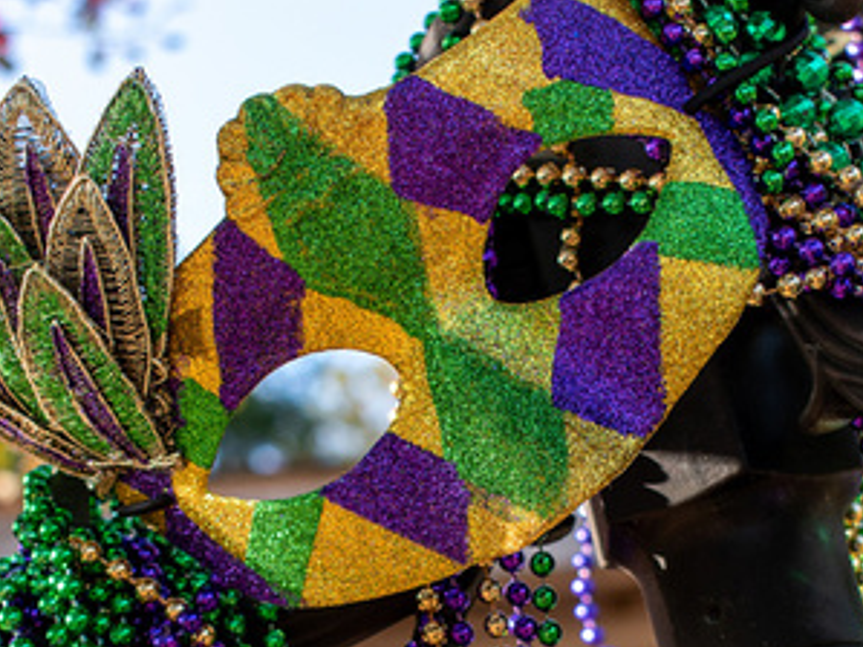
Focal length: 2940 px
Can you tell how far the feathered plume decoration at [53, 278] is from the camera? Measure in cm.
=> 81.2 cm.
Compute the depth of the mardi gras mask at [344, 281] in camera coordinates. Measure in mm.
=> 839 mm.
